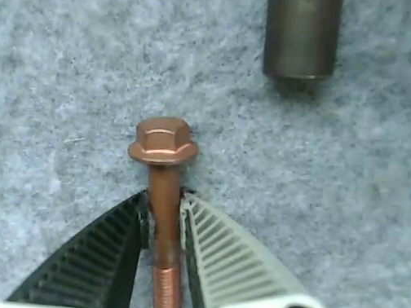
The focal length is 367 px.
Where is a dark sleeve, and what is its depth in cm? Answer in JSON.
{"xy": [305, 14], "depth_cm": 8.4}
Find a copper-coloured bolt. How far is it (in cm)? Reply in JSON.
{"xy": [163, 148], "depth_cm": 10.0}
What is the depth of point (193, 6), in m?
0.098
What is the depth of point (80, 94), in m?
0.109
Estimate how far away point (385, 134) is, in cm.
10.1
